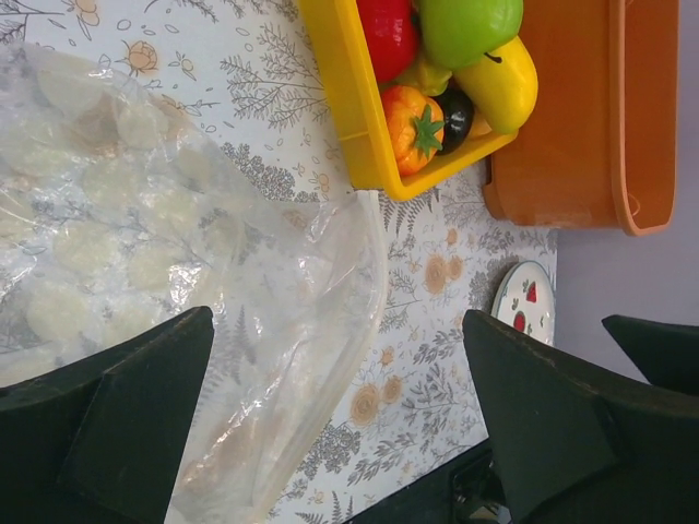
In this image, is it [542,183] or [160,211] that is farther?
[542,183]

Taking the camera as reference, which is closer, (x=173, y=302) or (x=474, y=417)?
(x=173, y=302)

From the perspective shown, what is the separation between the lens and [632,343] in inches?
13.61

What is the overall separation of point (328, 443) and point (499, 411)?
1.014 feet

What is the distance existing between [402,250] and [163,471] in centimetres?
37.1

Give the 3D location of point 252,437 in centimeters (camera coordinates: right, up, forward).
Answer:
(-6.9, -13.5, 33.7)

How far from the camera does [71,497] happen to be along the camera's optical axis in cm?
7.4

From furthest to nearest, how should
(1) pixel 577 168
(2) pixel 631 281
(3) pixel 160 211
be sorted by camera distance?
1. (2) pixel 631 281
2. (1) pixel 577 168
3. (3) pixel 160 211

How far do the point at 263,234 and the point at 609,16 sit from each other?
400mm

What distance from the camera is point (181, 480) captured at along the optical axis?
0.977ft

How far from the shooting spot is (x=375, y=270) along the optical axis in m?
0.422

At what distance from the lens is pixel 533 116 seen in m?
0.492

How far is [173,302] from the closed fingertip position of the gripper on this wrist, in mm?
180

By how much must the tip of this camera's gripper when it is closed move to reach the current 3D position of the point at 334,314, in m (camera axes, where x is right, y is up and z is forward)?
(-0.004, -0.027, 0.244)

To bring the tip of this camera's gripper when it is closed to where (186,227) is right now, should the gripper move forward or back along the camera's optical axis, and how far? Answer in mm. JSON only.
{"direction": "forward", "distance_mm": 146}

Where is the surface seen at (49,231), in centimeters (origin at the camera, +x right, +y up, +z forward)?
(-16.5, 1.9, 24.0)

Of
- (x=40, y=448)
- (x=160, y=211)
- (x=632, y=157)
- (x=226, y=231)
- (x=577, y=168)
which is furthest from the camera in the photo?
(x=632, y=157)

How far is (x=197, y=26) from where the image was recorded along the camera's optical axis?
0.966ft

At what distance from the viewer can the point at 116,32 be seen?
26.0 centimetres

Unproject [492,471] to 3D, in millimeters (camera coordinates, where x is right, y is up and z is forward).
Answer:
(212, -288, 596)

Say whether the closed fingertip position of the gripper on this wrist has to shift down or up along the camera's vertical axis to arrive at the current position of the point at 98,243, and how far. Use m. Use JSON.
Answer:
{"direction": "up", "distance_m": 0.031}

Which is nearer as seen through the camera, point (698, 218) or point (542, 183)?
point (542, 183)

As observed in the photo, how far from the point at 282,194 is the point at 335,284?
0.097 meters

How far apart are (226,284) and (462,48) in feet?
0.832

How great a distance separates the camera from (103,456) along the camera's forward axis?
82 mm

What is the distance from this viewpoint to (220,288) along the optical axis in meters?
0.314

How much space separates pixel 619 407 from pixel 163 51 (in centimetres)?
31.3
